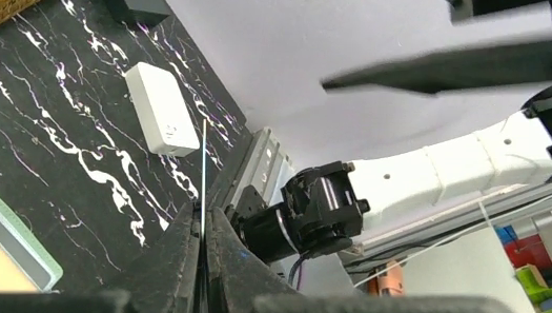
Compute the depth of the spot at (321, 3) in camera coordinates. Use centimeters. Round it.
Maybe 70 cm.
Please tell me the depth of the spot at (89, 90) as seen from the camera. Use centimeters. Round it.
It's 43 cm away.
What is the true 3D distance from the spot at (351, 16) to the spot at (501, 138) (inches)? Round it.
Best guess: 12 in.
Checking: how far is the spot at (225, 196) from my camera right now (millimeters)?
Roughly 576 mm.
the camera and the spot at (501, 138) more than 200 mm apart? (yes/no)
Yes
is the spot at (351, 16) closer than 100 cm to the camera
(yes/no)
Yes
